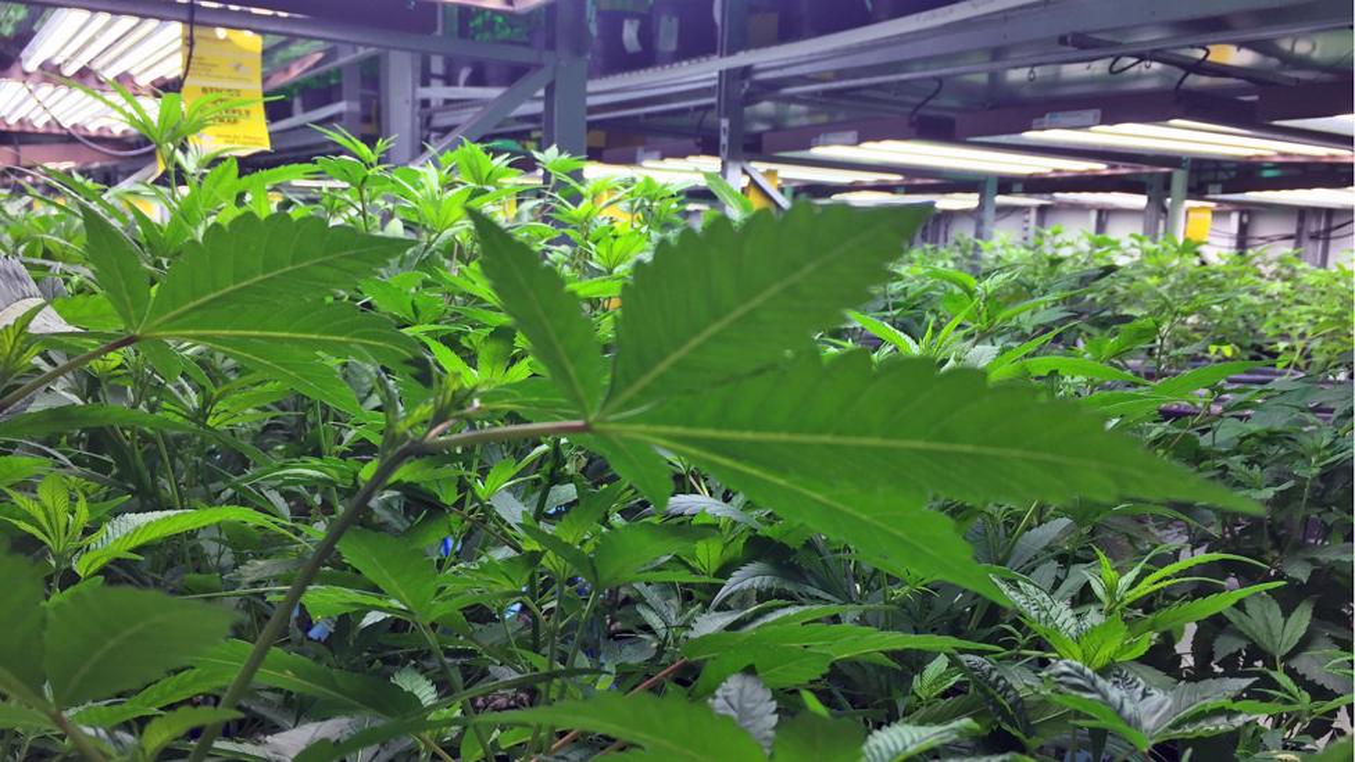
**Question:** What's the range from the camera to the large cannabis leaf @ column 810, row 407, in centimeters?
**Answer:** 31.7

